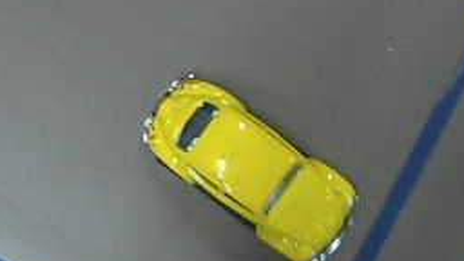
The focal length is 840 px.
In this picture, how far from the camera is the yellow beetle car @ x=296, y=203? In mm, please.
402

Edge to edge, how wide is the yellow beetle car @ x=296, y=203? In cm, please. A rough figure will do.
4

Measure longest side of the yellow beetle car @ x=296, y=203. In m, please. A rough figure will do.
0.11

